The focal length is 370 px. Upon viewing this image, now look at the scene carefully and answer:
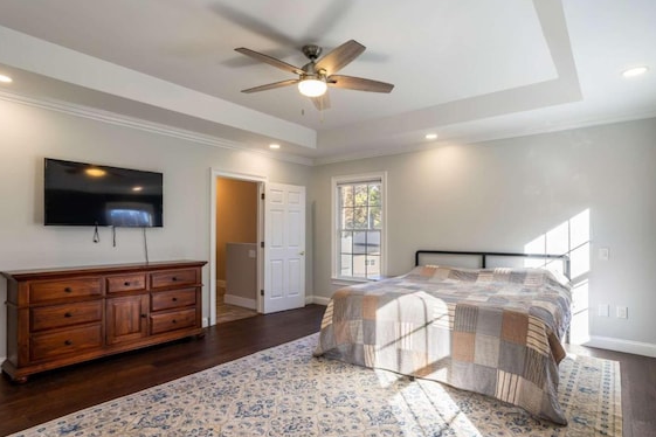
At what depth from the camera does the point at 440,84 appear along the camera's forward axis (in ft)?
12.2

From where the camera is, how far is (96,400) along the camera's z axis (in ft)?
8.99

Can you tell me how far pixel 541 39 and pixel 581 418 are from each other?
268 cm

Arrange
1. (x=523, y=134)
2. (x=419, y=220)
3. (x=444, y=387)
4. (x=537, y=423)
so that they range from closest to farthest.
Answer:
(x=537, y=423) → (x=444, y=387) → (x=523, y=134) → (x=419, y=220)

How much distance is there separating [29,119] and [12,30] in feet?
2.95

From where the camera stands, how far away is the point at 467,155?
15.8ft

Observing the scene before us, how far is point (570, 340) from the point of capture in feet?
13.0

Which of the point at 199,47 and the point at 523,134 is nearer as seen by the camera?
the point at 199,47

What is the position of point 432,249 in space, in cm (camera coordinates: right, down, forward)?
(143, 43, 505)

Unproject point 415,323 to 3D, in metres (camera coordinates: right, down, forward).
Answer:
(0.73, 0.87, 3.04)

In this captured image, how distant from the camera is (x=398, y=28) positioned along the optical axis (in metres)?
2.71

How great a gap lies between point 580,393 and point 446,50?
2.86 m

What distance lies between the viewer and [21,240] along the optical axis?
348 cm

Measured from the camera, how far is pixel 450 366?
9.25ft

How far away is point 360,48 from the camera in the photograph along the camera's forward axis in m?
2.45

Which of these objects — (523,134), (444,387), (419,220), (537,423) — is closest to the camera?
(537,423)

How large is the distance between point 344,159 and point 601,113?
3421 mm

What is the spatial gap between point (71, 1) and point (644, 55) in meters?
3.88

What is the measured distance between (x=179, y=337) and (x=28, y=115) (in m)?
2.55

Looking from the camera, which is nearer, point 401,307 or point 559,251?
point 401,307

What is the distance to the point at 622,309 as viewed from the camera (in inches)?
145

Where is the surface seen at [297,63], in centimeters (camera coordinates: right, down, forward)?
(-26, -136, 333)

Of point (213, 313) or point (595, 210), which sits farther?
point (213, 313)
